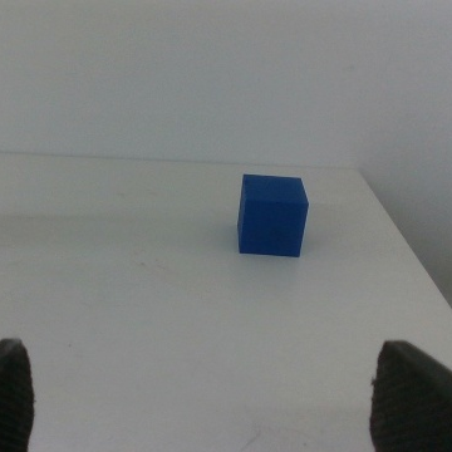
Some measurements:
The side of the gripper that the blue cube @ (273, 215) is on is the right.
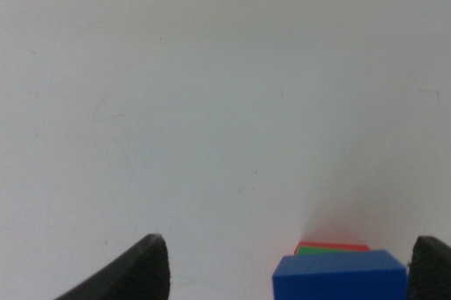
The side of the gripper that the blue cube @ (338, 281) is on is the right.
